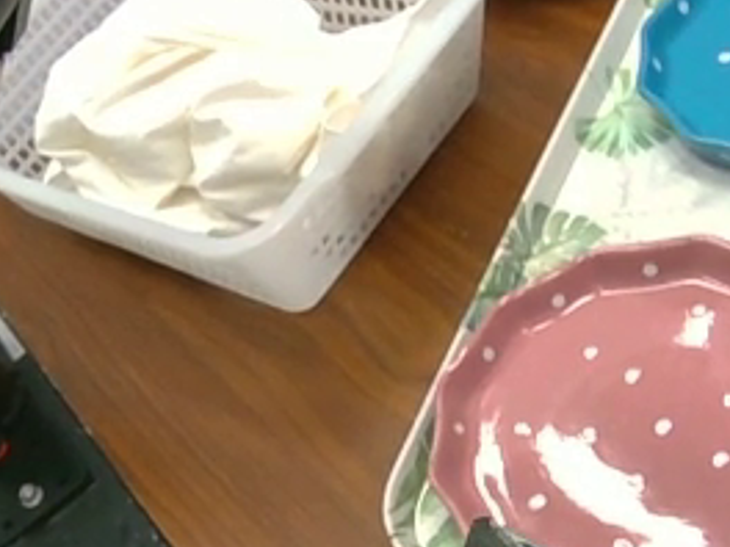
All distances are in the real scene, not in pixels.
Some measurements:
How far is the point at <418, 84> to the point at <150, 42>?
~16.3 cm
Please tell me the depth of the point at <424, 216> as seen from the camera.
~65.6 cm
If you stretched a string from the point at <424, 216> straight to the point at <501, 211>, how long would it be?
~4.6 cm
